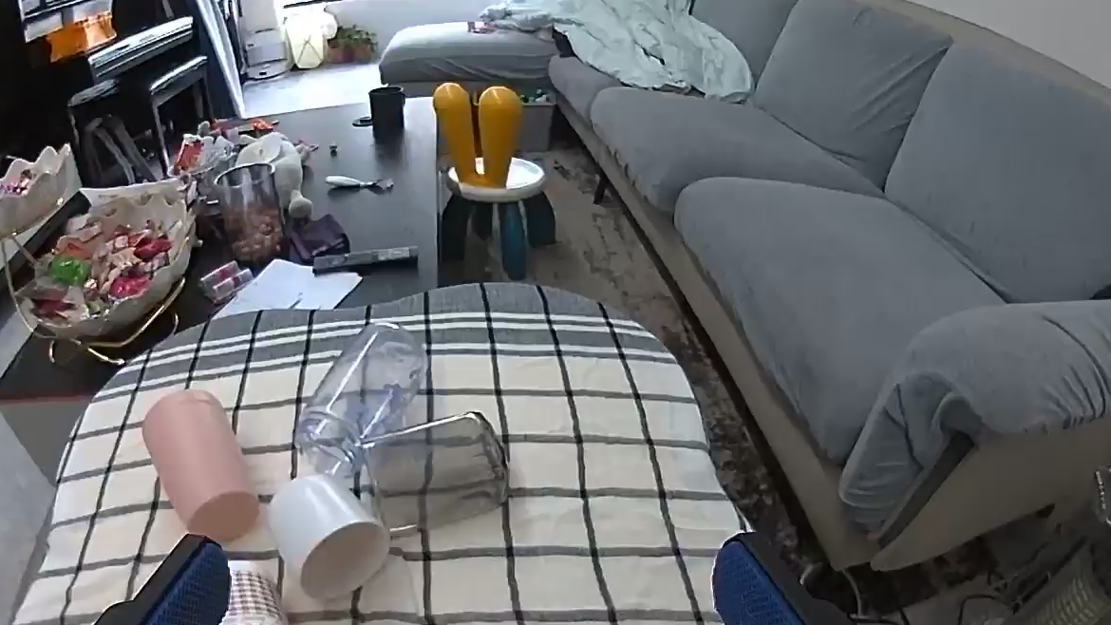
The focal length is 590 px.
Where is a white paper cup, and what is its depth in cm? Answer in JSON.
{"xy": [332, 543], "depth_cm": 34.3}
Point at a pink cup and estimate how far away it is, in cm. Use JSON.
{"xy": [190, 441], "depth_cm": 39.7}
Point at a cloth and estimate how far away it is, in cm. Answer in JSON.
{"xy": [629, 25], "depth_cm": 194.9}
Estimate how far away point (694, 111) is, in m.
1.425
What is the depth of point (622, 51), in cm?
183.7
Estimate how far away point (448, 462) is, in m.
0.415
